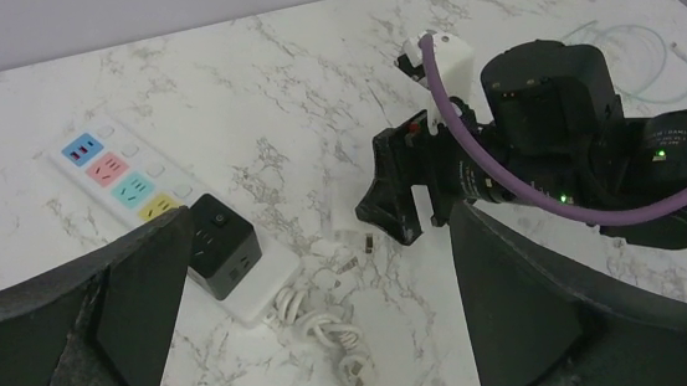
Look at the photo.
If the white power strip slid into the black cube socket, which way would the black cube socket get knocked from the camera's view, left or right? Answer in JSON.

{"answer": "right"}

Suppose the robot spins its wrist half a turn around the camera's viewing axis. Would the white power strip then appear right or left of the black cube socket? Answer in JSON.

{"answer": "right"}

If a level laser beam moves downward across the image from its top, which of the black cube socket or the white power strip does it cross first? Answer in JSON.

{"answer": "the white power strip"}

